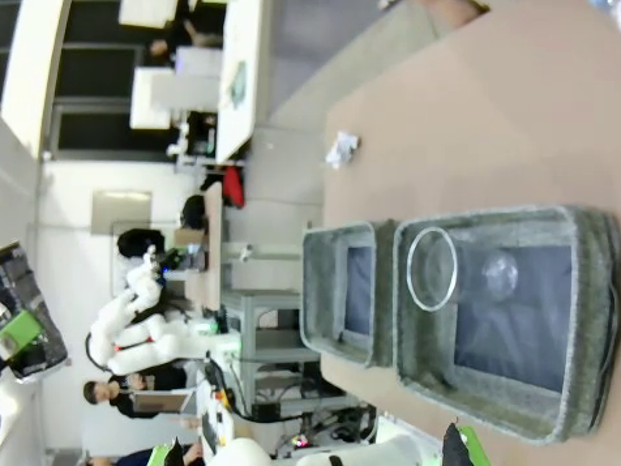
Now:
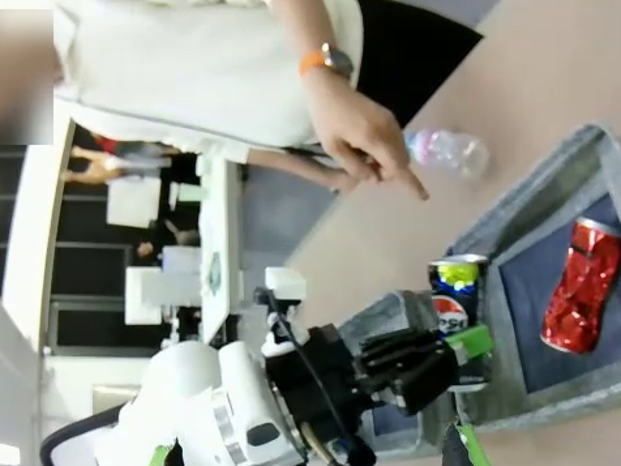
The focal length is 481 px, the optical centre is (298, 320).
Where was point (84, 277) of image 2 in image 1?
[90, 78]
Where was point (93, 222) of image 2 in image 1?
[104, 22]
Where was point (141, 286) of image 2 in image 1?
[150, 89]
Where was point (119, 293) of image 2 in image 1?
[127, 94]
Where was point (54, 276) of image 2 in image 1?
[58, 78]
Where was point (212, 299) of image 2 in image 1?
[232, 113]
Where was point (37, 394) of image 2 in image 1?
[34, 202]
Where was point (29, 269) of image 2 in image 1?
[31, 73]
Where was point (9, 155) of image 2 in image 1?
out of view
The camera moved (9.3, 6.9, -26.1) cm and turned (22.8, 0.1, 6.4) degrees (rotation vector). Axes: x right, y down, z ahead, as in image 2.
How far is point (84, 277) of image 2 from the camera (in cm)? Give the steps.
In image 1: (90, 78)
Lens distortion: too large to triangulate
Estimated depth ≈ 638.4 cm
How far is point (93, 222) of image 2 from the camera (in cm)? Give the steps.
In image 1: (104, 22)
Lens distortion: too large to triangulate
Estimated depth ≈ 664.2 cm
